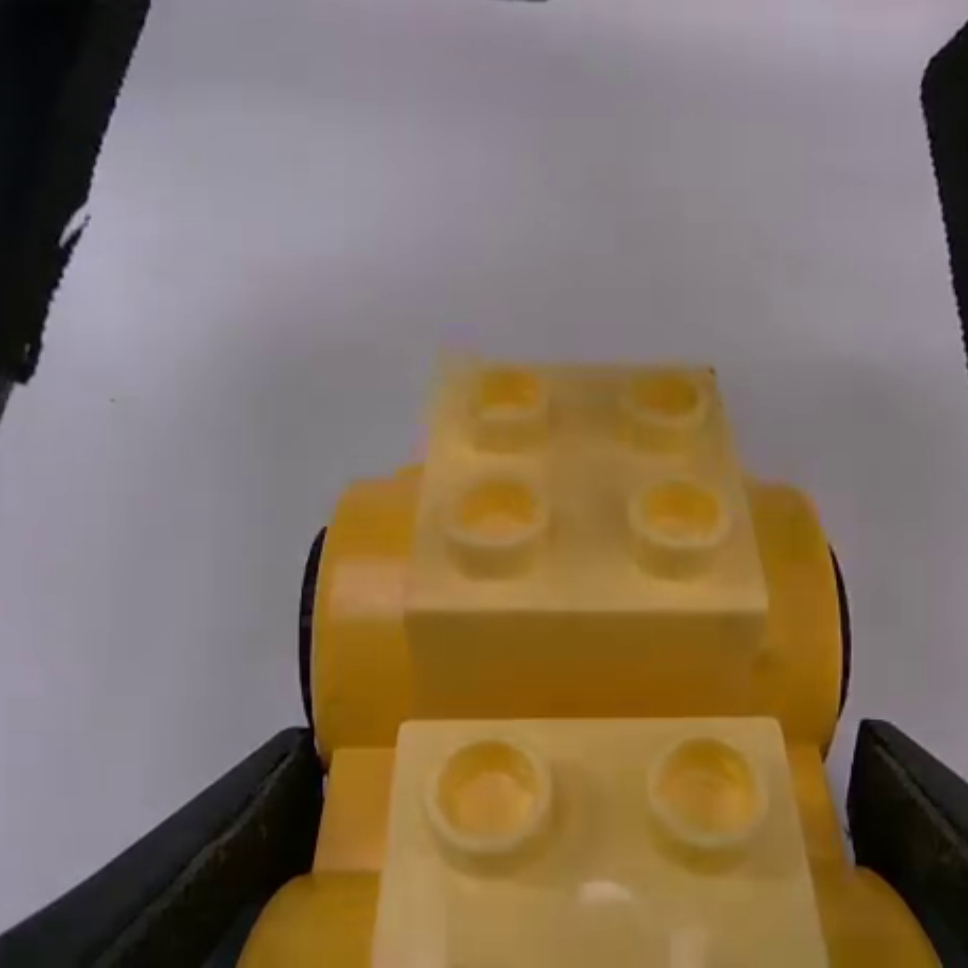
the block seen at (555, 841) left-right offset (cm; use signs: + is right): -0.3
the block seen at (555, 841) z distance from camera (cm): 6.4
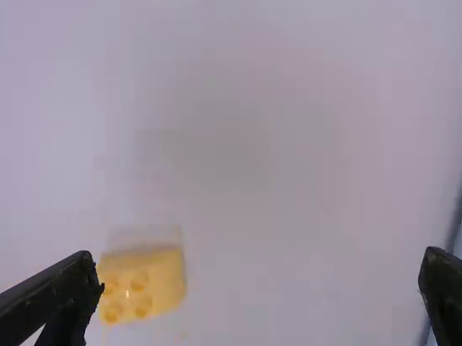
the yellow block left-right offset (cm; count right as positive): -6.3
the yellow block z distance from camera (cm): 18.6
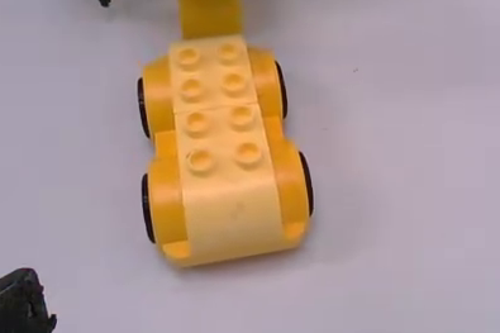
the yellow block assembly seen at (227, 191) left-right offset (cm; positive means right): -2.0
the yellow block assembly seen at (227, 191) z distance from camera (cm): 16.6
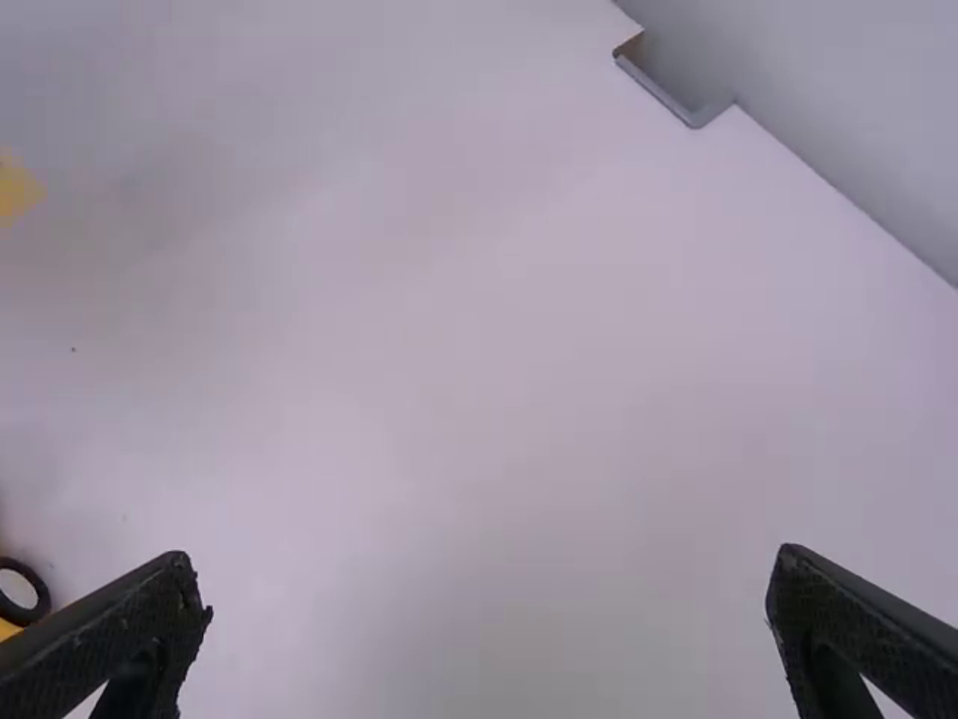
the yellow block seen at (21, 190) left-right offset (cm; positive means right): -21.0
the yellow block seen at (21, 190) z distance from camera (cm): 26.3
